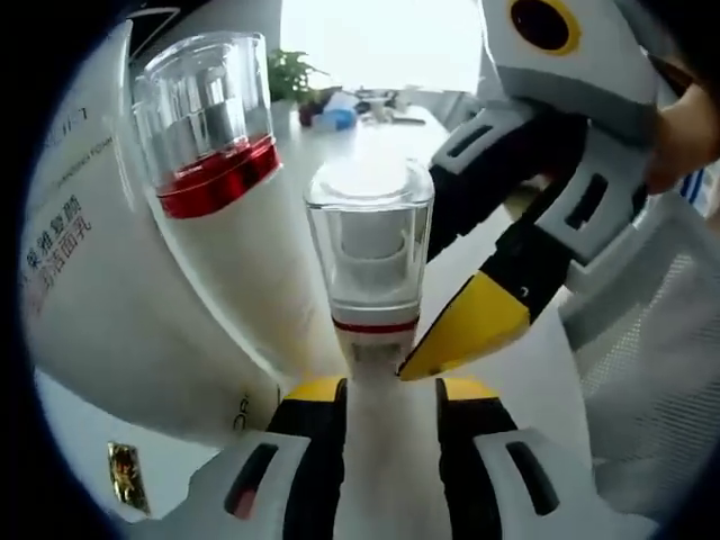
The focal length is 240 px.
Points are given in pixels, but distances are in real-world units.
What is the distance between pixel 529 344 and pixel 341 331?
0.483ft

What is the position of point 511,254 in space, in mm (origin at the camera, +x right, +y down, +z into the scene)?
(39, -7, 64)

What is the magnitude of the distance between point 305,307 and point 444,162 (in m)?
0.09

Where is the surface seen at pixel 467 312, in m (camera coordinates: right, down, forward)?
(0.025, 0.011, 0.068)

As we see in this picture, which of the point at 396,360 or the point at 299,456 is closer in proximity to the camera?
the point at 299,456

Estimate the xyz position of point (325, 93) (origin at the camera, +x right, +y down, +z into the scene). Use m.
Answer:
(-0.206, -0.664, 0.663)

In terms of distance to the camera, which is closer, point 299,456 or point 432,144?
point 299,456

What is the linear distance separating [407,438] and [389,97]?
141.3 cm

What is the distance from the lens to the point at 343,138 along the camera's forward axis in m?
0.54

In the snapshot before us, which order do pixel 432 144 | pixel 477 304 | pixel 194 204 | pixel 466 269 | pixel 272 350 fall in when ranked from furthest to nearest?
pixel 432 144 > pixel 466 269 > pixel 272 350 > pixel 477 304 > pixel 194 204

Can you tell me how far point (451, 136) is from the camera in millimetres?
97

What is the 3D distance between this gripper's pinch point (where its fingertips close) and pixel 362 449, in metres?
0.05

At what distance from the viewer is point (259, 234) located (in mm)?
63

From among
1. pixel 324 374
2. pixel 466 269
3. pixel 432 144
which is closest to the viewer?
pixel 324 374

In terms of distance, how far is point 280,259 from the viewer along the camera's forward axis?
0.251 feet

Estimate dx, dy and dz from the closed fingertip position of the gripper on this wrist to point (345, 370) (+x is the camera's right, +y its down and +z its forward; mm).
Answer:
(-20, 8, 16)

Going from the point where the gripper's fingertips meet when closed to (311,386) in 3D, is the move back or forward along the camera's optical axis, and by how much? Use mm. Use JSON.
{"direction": "back", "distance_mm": 29}

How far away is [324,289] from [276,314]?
0.342 feet

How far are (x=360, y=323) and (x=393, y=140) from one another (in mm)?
569

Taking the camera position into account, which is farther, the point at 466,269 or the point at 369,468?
the point at 466,269

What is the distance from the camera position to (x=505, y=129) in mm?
78

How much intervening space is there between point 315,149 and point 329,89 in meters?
0.50

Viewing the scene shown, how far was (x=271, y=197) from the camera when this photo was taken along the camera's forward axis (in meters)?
0.07

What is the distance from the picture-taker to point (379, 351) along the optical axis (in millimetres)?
76

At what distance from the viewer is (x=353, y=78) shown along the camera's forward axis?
1.46 meters

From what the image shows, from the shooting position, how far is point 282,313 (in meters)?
0.09

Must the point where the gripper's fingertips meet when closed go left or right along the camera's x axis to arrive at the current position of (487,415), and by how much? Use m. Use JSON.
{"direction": "right", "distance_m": 0.040}
